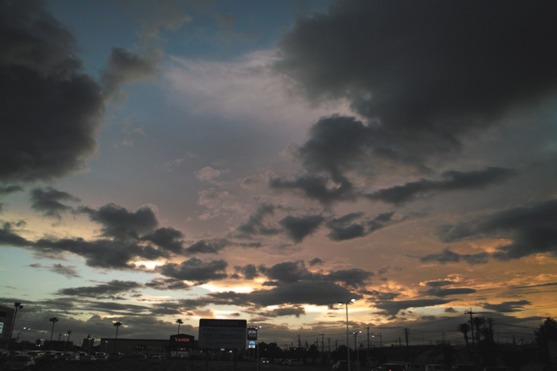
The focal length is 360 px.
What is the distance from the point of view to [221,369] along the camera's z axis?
72.4 m

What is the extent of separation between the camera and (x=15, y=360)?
124 ft

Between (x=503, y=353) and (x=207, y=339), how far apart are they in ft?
217

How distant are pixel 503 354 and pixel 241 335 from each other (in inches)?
2443

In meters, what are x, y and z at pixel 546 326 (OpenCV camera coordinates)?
(54.05, 28.32, 71.81)

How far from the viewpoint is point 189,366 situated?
79062 mm

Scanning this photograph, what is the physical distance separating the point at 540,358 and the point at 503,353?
59.5 feet

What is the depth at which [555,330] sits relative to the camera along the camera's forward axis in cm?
6919

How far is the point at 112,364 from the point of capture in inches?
2891

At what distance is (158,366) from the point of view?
7162cm

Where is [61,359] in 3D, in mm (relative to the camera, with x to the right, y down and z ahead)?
(-48574, 38984, 79875)

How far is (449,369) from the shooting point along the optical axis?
51.2 meters

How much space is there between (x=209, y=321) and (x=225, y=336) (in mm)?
1965

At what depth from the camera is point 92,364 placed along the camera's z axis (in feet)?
228

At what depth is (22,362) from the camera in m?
38.0

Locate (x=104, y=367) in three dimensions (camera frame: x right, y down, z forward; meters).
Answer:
(-27.35, 28.72, 56.16)

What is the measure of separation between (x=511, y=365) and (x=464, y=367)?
15.8 metres
